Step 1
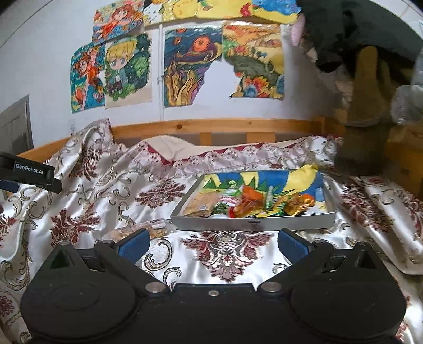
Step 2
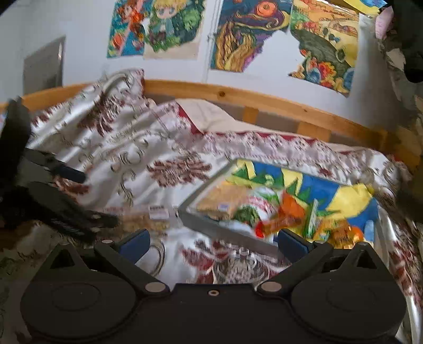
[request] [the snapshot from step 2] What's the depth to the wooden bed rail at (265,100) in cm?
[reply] Approximately 60.4 centimeters.
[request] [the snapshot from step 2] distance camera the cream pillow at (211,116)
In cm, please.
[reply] Approximately 63.4 centimeters.
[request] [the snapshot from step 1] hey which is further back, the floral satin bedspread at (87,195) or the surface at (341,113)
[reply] The surface at (341,113).
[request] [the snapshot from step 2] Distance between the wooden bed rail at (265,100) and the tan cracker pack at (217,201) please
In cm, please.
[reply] Approximately 42.6 centimeters.
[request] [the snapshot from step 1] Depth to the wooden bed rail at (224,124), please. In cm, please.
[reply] Approximately 77.5 centimeters.
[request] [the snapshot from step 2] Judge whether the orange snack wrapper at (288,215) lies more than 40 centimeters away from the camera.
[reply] No.
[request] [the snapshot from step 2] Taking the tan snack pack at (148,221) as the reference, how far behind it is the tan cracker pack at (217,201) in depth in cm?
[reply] Approximately 6.4 centimeters.
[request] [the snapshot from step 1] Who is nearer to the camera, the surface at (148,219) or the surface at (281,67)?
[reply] The surface at (148,219).
